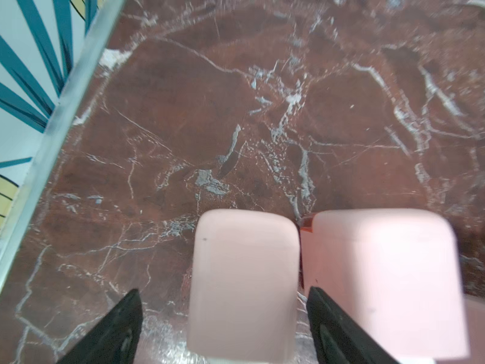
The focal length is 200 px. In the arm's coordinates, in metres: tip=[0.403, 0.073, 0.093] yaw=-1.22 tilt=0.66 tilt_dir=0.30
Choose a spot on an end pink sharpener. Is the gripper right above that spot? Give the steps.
End pink sharpener: at (243, 252)
Spot straight below the gripper: (225, 295)
Error right in the image ≈ 0.009 m
Error up in the image ≈ 0.018 m
Image right, in the arm's axes = (cos(yaw), sin(yaw)) = (cos(-1.22), sin(-1.22)) = (0.344, -0.939)
Image up, in the arm's axes = (-sin(yaw), cos(yaw)) = (0.939, 0.344)
Move = error right * image right + error up * image up = 0.009 * (0.344, -0.939) + 0.018 * (0.939, 0.344) = (0.020, -0.002) m
Target = tip + move = (0.403, 0.073) + (0.020, -0.002) = (0.423, 0.071) m
Length of the move = sqrt(0.020^2 + (-0.002)^2) = 0.02010 m
Lined up (within 0.02 m)? 0.02010 >= 0.02, so no
